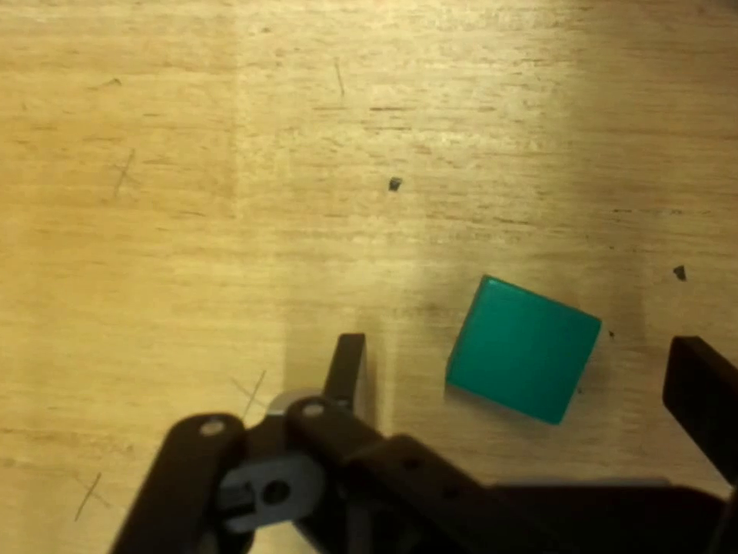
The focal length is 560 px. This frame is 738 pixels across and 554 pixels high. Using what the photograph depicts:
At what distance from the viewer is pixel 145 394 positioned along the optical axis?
189mm

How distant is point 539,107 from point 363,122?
53mm

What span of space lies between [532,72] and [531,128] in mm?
16

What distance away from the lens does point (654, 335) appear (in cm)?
16.2

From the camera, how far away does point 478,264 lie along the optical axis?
0.170 m

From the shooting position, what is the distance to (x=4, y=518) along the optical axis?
0.200 m

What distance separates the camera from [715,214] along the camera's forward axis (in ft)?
0.520

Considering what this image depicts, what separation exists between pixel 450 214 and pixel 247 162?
66 mm

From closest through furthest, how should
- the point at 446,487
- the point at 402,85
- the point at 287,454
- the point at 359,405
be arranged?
1. the point at 446,487
2. the point at 287,454
3. the point at 359,405
4. the point at 402,85

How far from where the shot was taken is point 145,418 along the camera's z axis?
7.46 inches

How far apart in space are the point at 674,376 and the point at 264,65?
0.152 meters

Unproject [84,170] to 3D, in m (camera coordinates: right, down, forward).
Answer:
(-0.090, -0.034, 0.189)

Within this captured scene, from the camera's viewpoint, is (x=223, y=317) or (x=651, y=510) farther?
(x=223, y=317)

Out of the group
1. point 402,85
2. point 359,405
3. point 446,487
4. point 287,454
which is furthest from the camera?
point 402,85

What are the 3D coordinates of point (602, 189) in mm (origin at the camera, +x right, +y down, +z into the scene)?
(70, -26, 164)

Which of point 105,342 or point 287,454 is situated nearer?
point 287,454

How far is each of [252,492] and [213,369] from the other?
79 millimetres

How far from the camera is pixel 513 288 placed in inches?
5.52

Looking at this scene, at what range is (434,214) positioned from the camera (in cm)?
17.1

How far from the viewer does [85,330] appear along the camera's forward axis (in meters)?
0.191

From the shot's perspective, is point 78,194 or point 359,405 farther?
point 78,194

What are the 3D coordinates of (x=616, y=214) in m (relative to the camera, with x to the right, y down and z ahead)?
(0.074, -0.019, 0.163)

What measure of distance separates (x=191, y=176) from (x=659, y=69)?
0.146 meters
